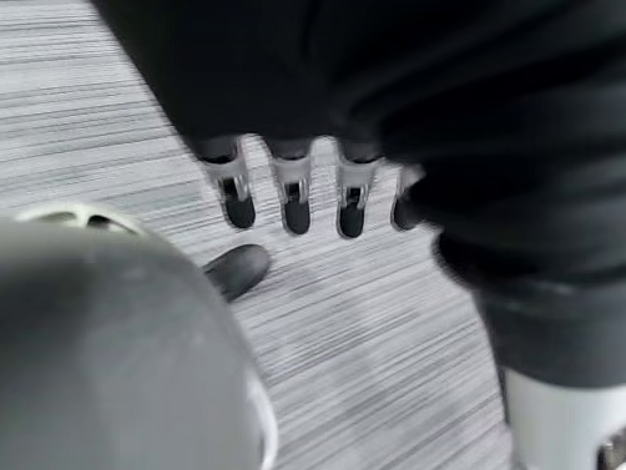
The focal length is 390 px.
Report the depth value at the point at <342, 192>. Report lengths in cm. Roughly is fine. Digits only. 18
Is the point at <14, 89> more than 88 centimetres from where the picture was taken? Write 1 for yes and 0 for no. 0
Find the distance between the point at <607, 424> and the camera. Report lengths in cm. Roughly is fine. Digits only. 7
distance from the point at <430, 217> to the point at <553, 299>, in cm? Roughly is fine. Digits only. 3
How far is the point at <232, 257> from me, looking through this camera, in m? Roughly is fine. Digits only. 0.61
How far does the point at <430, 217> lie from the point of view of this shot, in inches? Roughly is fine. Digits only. 3
